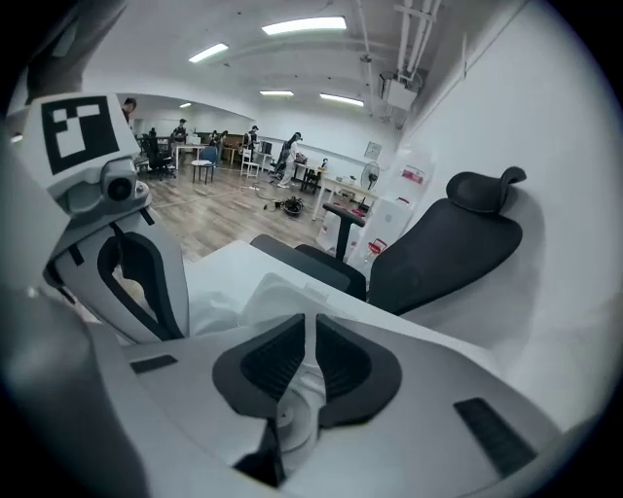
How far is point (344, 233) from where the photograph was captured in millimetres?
832

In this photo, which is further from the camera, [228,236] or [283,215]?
[283,215]

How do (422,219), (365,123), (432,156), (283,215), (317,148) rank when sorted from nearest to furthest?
(422,219), (432,156), (283,215), (365,123), (317,148)

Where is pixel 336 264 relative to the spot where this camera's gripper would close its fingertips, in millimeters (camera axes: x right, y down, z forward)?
(139, 40, 744)

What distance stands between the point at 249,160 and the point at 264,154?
95.6cm

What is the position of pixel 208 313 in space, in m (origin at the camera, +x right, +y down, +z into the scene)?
(-0.085, 0.053, 0.099)

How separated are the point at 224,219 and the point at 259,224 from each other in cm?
52.6

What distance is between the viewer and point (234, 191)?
2931mm

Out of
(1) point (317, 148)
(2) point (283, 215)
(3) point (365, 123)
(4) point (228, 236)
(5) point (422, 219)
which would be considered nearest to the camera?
(5) point (422, 219)

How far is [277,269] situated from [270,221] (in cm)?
215.9

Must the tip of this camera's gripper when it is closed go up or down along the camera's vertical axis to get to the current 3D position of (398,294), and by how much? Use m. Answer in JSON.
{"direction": "down", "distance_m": 0.098}

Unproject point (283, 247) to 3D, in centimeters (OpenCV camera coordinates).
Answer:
(-7.2, -0.2, 35.1)

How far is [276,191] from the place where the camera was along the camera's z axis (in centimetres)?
371.8

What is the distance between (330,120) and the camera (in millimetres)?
3932

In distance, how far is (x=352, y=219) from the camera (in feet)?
2.54

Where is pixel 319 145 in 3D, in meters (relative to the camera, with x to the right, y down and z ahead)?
(0.206, -3.522, 4.440)

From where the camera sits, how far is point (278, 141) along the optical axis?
4795 mm

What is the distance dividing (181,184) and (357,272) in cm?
407.3

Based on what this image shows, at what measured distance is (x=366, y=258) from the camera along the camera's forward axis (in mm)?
1171

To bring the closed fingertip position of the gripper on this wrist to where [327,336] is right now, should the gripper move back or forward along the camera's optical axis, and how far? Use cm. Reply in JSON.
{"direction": "back", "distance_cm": 2.2}

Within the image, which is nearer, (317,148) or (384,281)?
(384,281)

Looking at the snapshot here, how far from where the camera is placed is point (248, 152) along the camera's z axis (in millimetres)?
4148

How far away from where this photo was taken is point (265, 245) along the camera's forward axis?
33.5 cm

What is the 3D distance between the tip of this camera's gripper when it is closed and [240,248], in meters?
0.19

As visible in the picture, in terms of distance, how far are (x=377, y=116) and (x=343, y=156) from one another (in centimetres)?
170.4

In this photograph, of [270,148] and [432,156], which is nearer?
[432,156]

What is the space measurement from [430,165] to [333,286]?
1.32 m
